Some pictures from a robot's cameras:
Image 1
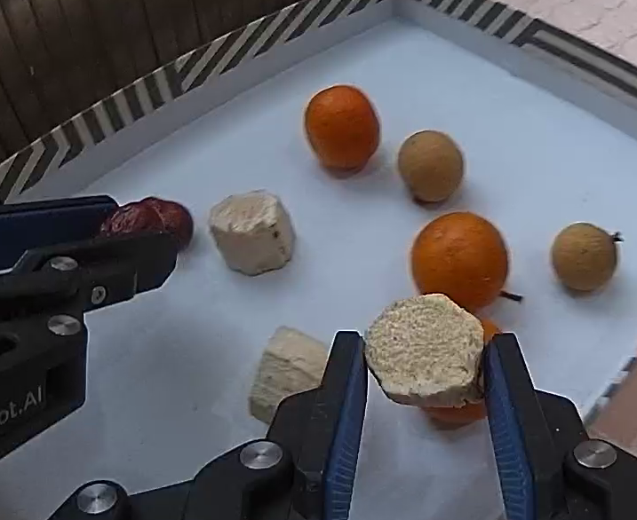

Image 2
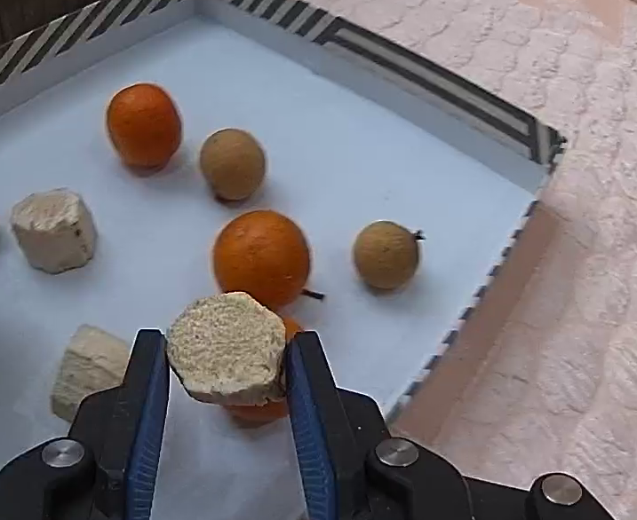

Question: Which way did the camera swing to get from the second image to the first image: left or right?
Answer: left

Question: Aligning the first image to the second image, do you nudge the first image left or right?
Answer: left

